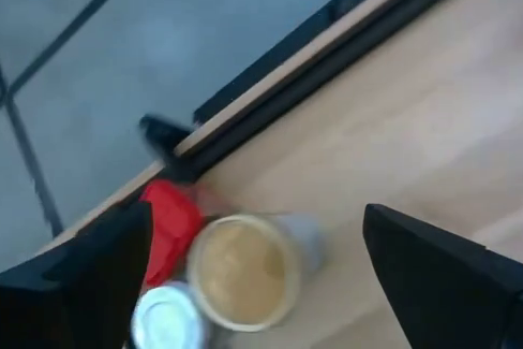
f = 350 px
> Suppose the image is mirrored top-to-bottom; is the white-lidded jar at pixel [170, 317] then positioned higher in it than the red packet at pixel [170, 227]?
yes
> Between saying the red packet at pixel [170, 227] is on the photo's right and saying it is on the photo's left, which is accurate, the second or the first?
the second
> With y measured downward from the top of the image, whose center has the lower y number, the red packet at pixel [170, 227] or the white-lidded jar at pixel [170, 317]?
the red packet
